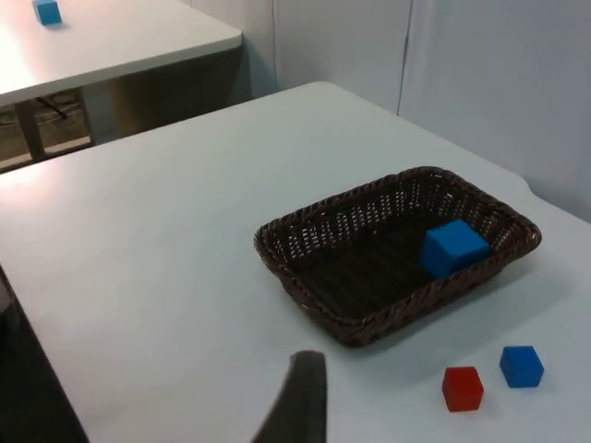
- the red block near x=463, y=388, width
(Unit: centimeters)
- 3.7 centimeters
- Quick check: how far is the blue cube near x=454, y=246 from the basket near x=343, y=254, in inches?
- 5.4 inches
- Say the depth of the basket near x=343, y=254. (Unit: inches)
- 27.5 inches
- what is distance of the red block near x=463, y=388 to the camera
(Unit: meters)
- 0.524 meters
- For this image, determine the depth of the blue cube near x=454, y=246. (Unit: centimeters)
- 62.2 centimeters
